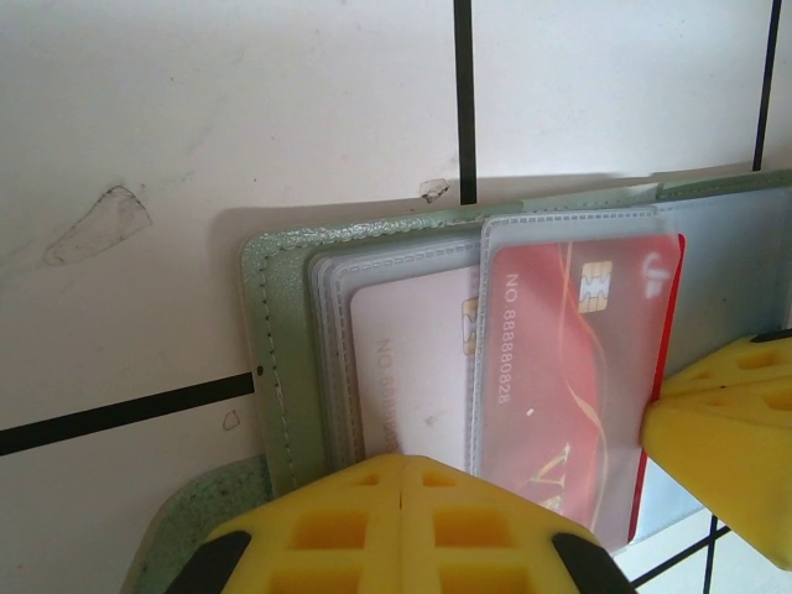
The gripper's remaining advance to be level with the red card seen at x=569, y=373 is 2.2 centimetres.
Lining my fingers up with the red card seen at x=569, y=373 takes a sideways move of 3.8 centimetres to the right.
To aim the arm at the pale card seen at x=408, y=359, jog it 0.1 centimetres to the right and 2.2 centimetres up.
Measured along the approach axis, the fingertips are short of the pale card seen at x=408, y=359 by 0.8 centimetres.
